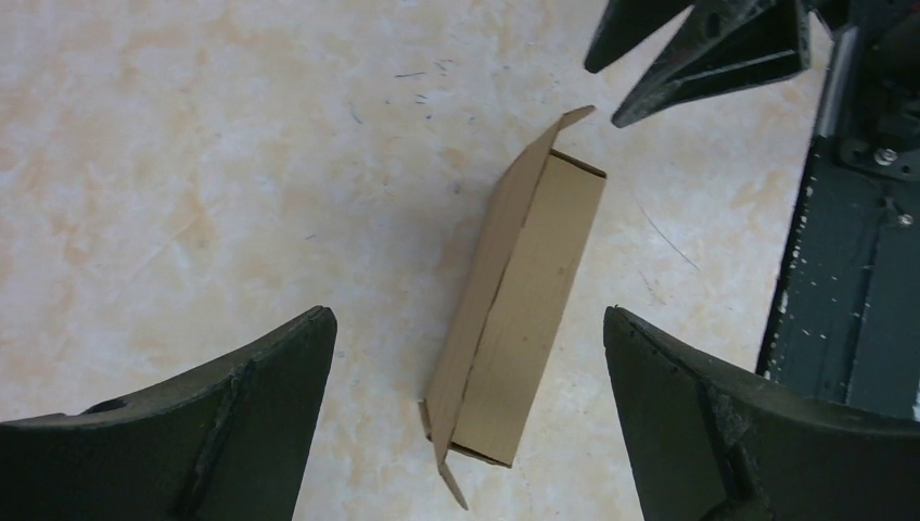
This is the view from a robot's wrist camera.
Prompt: Determine whether the box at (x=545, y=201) is within 10 inches of the end-effector fingertips. Return a boolean.
Response: true

